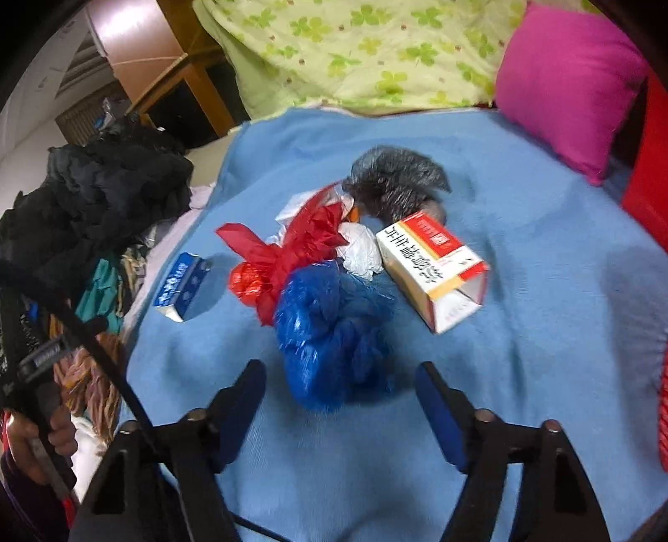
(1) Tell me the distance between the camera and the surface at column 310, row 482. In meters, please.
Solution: roughly 0.141 m
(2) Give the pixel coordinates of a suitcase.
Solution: I can't spot any suitcase.
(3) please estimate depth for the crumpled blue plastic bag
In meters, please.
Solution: roughly 0.157 m
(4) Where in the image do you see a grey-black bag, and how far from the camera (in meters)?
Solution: column 397, row 178, 0.259 m
